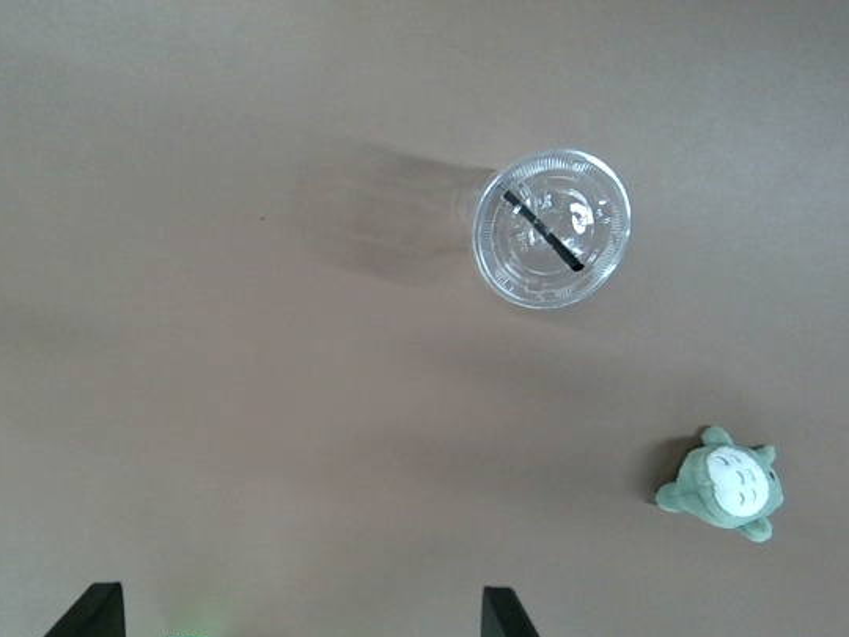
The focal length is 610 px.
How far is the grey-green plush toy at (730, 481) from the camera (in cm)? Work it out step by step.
Physical span ≈ 9.8 cm
Opposite edges: (683, 465), (782, 500)
Span in pixels = sqrt((782 - 683)^2 + (500 - 465)^2) = 105 px
Distance from the camera = focal length * physical span / span in pixels = 610 * 9.8 / 105 = 56.9 cm
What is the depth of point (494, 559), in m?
0.637
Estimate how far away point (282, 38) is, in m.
0.461
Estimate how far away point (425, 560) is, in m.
0.637
